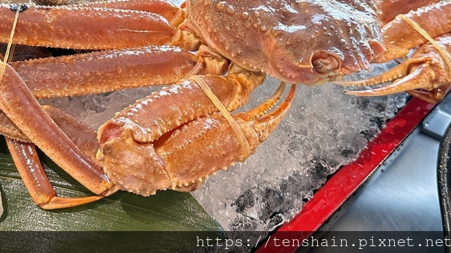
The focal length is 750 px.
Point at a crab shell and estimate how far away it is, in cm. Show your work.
Pixel: (289, 18)
Edges: (188, 3), (380, 33)
Apparent size = √((380 − 188)² + (33 − 3)²) = 194 px
True size ≈ 13.1 cm
Depth = focal length × true size / apparent size = 750 × 13.1 / 194 = 50.6 cm
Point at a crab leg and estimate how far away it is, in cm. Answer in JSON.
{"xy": [66, 25], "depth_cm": 50.6}
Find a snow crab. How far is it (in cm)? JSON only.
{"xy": [208, 57], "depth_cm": 53.2}
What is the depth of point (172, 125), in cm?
47.7
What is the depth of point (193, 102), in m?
0.490
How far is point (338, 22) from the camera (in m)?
0.489
